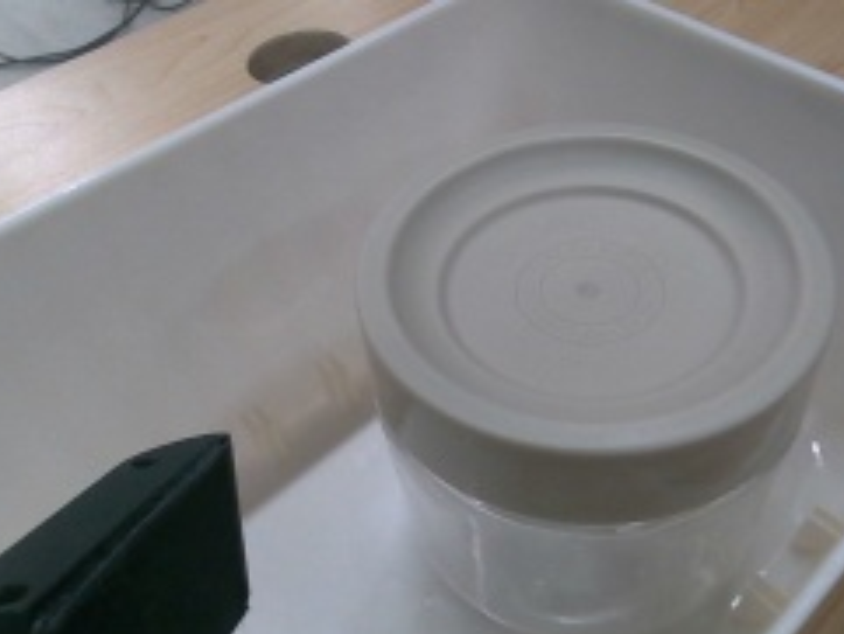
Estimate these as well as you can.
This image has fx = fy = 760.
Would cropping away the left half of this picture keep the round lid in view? Yes.
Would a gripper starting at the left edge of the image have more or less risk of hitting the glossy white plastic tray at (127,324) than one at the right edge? More.
